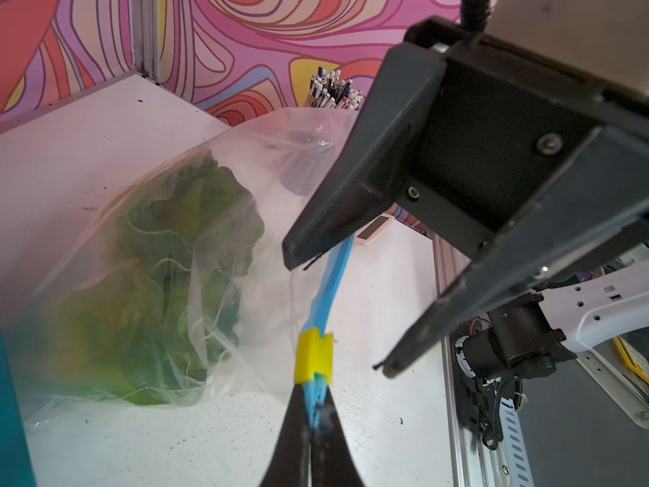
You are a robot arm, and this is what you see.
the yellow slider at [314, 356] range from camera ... 9.4 cm
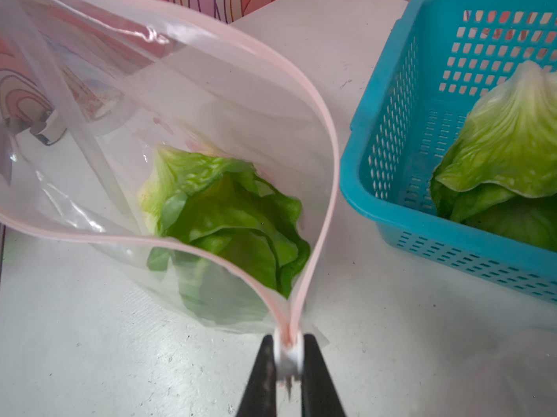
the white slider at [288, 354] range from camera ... 8.5 cm
